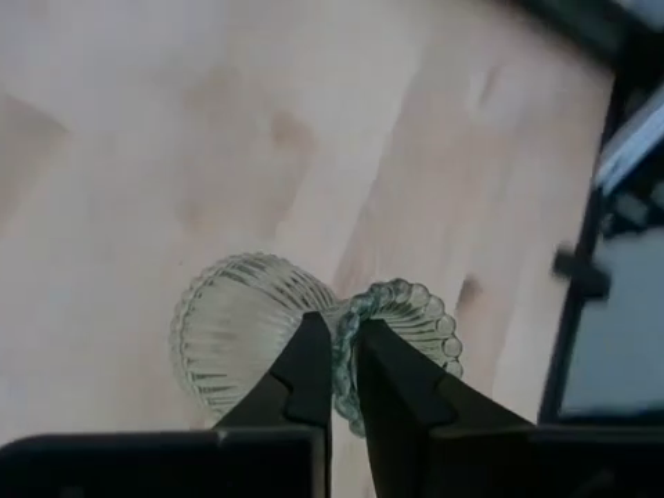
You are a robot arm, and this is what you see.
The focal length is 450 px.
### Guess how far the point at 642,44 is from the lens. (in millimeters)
421

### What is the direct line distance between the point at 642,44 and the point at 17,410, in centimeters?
55.2

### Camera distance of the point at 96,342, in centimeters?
23.4

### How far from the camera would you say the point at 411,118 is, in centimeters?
34.1

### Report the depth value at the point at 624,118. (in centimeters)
42.6

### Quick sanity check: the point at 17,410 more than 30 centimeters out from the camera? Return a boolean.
false

